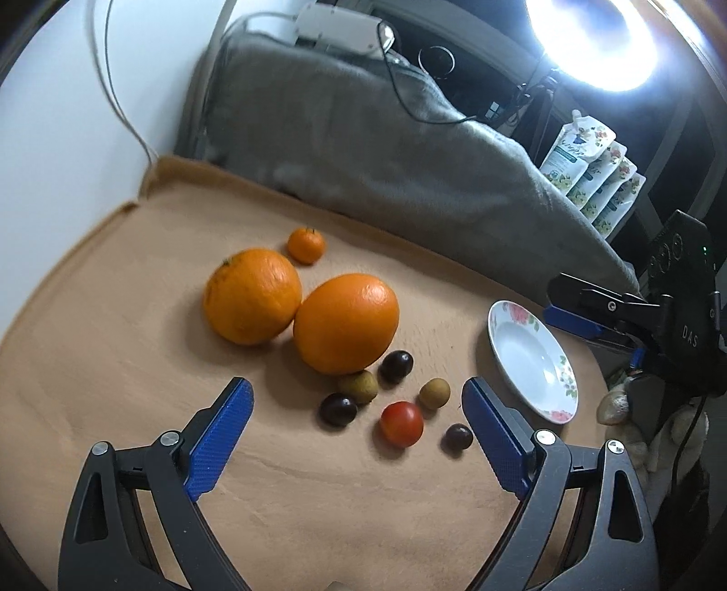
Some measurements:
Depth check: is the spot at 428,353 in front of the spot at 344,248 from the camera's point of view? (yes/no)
yes

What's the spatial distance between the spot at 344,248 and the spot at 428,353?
approximately 0.147m

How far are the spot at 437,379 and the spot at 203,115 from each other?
approximately 0.382m

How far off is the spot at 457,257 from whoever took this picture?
approximately 0.354m

